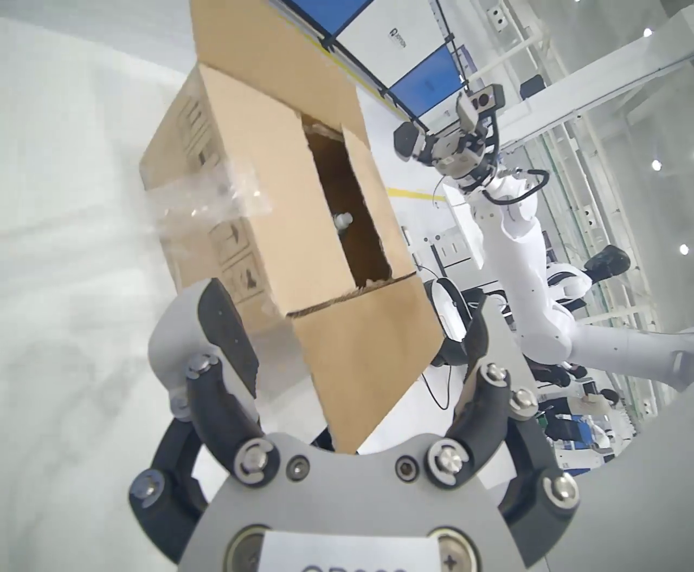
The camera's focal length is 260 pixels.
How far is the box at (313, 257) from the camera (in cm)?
28.4
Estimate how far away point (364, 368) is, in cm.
25.0
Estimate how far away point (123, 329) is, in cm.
23.8
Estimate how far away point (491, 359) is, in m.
0.09
